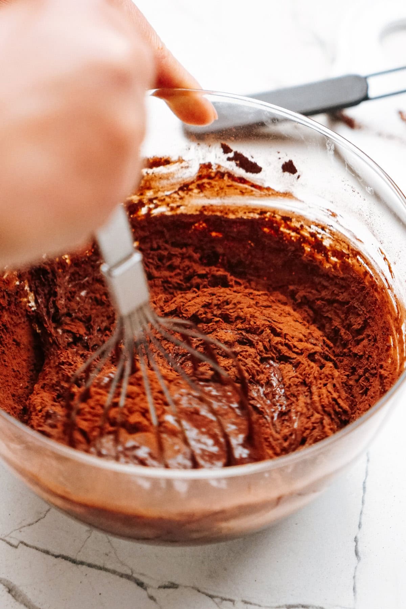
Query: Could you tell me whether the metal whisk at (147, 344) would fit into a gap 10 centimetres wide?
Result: yes
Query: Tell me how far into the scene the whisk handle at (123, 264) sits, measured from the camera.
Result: 37.4 centimetres
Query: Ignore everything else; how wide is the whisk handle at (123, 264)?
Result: 1.9 centimetres
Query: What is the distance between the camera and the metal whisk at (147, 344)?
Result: 44.6 centimetres
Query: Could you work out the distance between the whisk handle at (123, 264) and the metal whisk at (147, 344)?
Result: 8.3 centimetres
